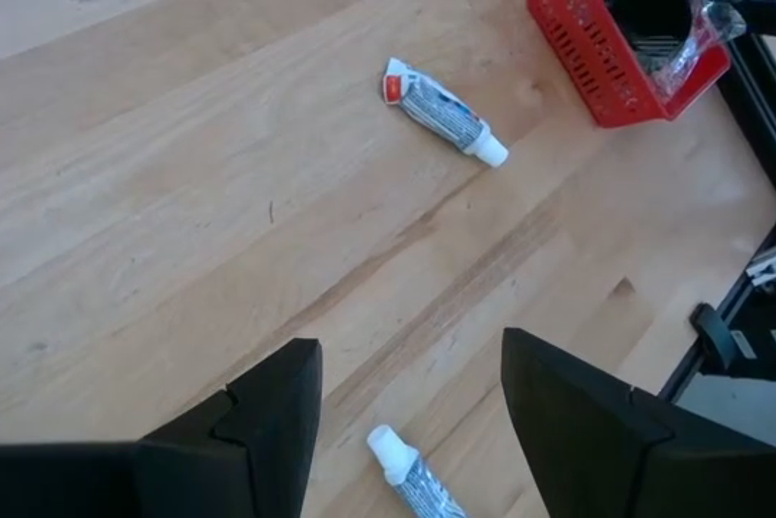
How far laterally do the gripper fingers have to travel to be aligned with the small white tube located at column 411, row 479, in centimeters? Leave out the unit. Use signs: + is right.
1.5
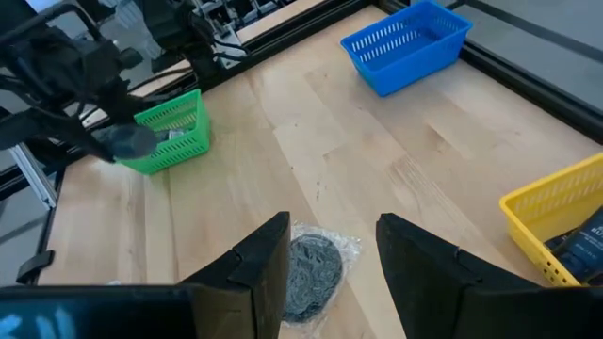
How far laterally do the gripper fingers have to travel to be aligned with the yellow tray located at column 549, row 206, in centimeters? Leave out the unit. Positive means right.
21.8
